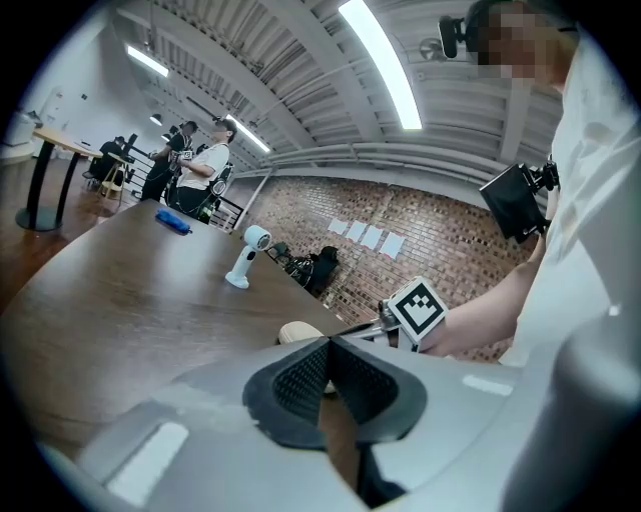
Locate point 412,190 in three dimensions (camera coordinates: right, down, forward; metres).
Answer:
(1.170, -0.906, 1.748)

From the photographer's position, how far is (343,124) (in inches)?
80.16

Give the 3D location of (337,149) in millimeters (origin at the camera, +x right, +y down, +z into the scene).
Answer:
(217, -1824, 2200)

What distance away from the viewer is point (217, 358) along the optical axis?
164 millimetres

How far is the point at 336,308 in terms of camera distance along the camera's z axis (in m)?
1.816

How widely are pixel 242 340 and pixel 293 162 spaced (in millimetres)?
4005

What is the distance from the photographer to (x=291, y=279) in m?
0.807

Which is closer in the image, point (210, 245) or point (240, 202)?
point (210, 245)

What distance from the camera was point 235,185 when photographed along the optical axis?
15.848 feet

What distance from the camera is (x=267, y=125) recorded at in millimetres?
2778

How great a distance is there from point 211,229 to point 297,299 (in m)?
0.667

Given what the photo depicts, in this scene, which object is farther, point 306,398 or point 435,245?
point 435,245

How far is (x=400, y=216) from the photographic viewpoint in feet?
5.695

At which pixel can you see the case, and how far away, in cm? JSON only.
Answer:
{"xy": [296, 332], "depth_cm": 28.0}

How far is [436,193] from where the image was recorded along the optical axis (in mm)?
1557

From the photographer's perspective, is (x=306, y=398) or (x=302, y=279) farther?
(x=302, y=279)

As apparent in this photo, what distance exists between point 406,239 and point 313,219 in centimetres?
153.4

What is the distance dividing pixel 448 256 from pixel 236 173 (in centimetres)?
619.0
